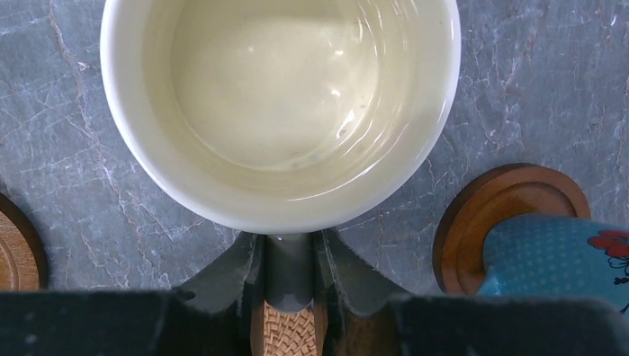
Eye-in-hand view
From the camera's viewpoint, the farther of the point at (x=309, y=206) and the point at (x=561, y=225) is the point at (x=561, y=225).
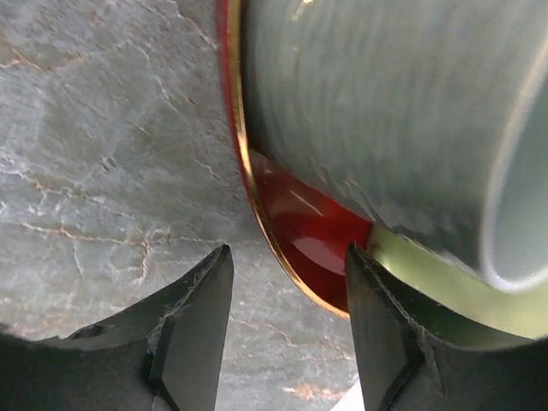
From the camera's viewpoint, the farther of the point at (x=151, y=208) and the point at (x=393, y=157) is the point at (x=151, y=208).
